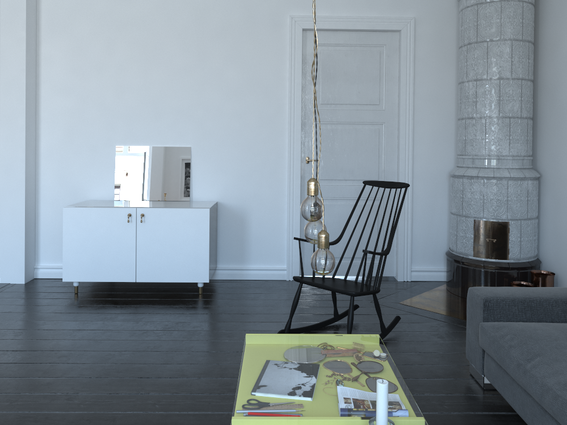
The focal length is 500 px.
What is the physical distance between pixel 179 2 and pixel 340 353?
24.8 feet

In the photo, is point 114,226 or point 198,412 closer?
point 198,412

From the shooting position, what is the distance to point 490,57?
3968mm

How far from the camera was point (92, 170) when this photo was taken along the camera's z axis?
4647 mm

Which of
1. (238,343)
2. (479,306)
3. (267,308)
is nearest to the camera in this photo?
(479,306)

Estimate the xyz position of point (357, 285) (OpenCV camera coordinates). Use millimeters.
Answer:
(484, 471, 3330)

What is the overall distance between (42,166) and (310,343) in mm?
6496

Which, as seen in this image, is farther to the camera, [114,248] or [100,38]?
[100,38]

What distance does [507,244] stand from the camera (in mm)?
4076

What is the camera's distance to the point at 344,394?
10008 mm

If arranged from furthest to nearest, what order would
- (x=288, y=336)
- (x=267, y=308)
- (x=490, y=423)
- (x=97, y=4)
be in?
1. (x=288, y=336)
2. (x=97, y=4)
3. (x=267, y=308)
4. (x=490, y=423)

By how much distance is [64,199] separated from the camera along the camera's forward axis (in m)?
4.68

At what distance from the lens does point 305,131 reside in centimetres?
468

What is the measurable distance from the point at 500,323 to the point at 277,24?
3.20m

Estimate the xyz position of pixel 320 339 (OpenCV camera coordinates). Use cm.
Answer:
(70, 238, 985)

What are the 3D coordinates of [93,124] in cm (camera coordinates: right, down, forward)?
(-176, -82, 459)

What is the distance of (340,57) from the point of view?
4590 mm

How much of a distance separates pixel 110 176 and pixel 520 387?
3.72m

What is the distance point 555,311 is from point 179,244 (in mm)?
2742

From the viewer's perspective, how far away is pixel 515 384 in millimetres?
2312

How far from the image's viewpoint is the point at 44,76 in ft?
14.9

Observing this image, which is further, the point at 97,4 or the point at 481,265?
the point at 97,4

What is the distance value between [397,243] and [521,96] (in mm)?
1701
